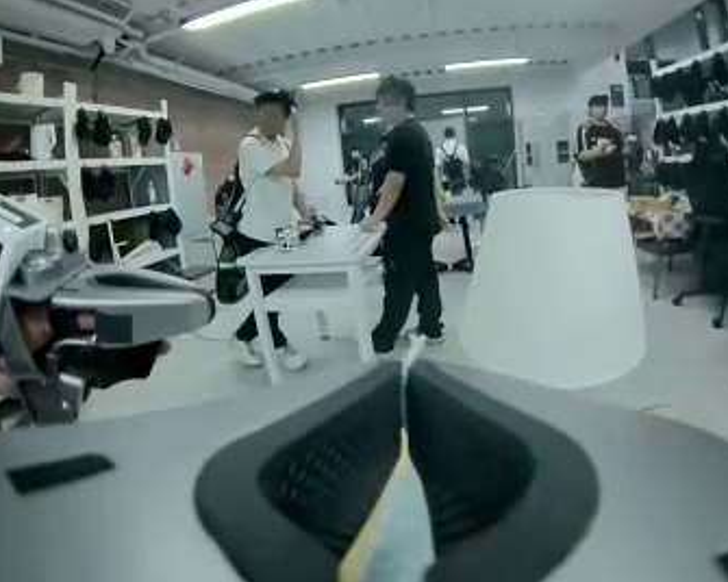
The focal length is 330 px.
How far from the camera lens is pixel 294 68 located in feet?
13.15

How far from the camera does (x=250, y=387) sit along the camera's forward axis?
2004 millimetres

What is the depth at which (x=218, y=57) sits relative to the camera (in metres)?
3.59

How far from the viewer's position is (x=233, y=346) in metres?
2.46

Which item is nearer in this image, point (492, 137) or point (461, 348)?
point (461, 348)

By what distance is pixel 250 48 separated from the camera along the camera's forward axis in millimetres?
3437

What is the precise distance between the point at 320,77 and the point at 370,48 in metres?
0.85

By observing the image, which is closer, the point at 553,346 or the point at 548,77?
the point at 553,346

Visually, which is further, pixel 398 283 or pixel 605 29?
pixel 605 29

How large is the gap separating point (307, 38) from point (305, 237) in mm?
3300

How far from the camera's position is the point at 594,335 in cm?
26.6

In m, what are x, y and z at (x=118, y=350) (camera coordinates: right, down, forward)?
(-0.180, 0.052, 0.224)

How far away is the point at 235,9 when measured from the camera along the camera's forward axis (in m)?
1.89

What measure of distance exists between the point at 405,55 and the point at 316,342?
390.3 centimetres

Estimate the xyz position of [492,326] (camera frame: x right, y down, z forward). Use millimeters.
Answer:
(130, 41, 328)

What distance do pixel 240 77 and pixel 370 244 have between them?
4.36 m

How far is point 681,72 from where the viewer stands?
1620mm
